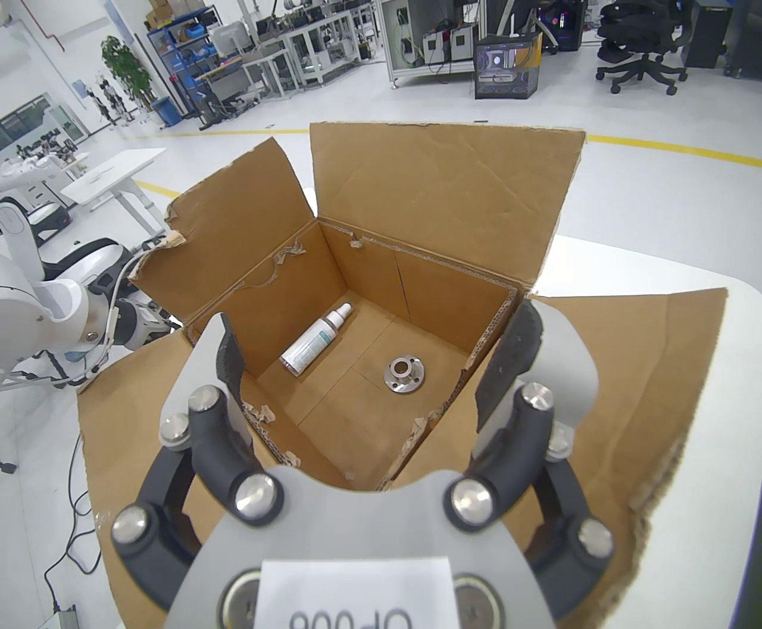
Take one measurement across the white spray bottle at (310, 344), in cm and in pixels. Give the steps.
True size ≈ 13.8 cm
Edges: (287, 368), (351, 304)
Apparent size = sqrt((351 - 287)^2 + (368 - 304)^2) = 91 px
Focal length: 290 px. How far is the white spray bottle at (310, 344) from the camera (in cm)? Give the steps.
Depth = focal length * true size / apparent size = 290 * 13.8 / 91 = 44.0 cm
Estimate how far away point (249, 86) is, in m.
4.51
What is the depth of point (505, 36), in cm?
215.8
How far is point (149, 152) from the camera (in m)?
1.74
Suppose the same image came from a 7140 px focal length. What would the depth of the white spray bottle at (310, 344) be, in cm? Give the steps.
Depth = focal length * true size / apparent size = 7140 * 13.8 / 91 = 1082.8 cm
